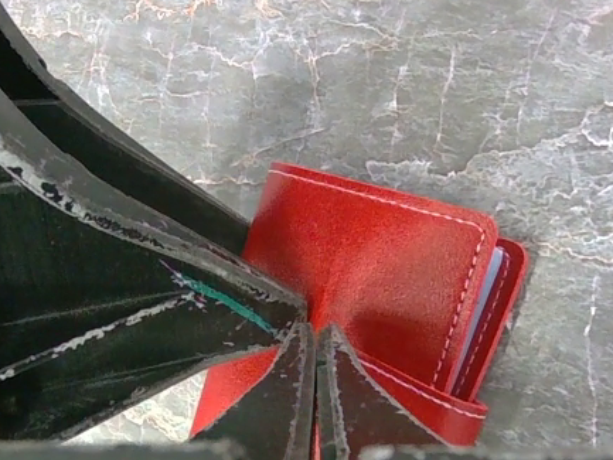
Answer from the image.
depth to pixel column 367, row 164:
18.3 cm
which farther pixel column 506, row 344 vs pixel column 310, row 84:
Pixel column 310, row 84
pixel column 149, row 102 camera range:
23.8 cm
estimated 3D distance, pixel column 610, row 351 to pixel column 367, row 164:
8.4 cm
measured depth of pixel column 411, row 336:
14.7 cm
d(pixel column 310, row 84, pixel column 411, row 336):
9.2 cm
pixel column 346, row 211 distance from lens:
16.1 cm
